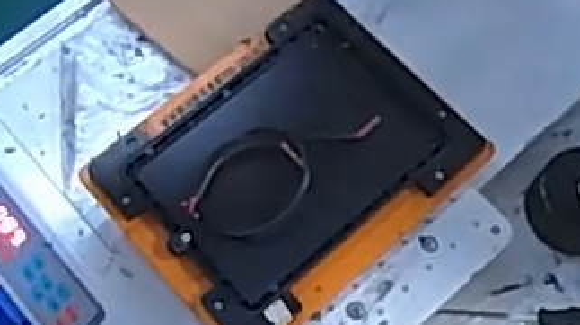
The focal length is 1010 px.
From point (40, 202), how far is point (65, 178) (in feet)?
0.073

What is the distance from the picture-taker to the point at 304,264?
0.576 metres

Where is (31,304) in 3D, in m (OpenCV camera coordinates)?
(-0.168, 0.093, 0.649)

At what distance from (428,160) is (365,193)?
4.3cm

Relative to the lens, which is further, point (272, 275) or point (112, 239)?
point (112, 239)

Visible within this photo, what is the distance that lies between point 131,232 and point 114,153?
0.053 m

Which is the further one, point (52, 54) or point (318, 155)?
point (52, 54)

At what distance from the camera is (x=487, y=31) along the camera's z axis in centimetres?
69.5

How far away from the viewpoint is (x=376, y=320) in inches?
23.01

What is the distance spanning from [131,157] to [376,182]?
14.6 centimetres

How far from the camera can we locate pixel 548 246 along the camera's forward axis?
656mm

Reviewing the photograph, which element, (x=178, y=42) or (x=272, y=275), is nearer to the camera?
(x=272, y=275)

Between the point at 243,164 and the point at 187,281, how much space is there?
76 millimetres

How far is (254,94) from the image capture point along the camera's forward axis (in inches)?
24.32

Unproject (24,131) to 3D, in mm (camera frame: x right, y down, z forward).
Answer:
(-178, -20, 663)

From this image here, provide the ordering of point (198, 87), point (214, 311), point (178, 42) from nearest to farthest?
point (214, 311) → point (198, 87) → point (178, 42)

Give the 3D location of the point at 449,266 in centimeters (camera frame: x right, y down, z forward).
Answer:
(9.2, 6.0, 60.0)

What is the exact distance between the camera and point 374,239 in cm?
59.3

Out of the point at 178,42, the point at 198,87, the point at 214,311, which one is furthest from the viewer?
the point at 178,42

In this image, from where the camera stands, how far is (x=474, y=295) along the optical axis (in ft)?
2.083

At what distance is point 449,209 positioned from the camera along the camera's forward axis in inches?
24.08

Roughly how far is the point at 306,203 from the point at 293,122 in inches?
2.07

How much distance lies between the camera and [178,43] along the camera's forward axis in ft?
2.275
